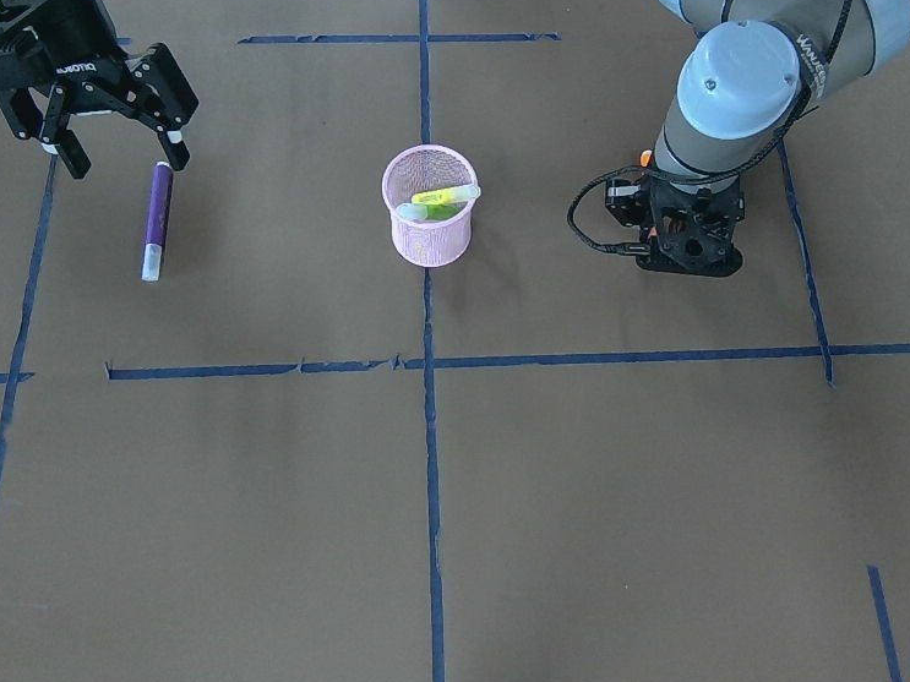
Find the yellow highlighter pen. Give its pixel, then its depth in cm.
(436, 196), 84.2 cm
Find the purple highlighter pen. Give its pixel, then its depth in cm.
(159, 205), 88.1 cm
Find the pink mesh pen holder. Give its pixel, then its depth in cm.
(414, 170), 85.7 cm
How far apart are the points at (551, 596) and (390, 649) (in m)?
0.147
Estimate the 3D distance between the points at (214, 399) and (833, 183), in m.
0.693
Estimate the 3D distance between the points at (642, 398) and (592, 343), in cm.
7.3
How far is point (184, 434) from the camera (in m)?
0.799
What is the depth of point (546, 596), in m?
0.752
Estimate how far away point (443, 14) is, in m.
1.013
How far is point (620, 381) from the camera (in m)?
0.838
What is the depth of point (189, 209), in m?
0.889
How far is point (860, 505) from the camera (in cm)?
79.8
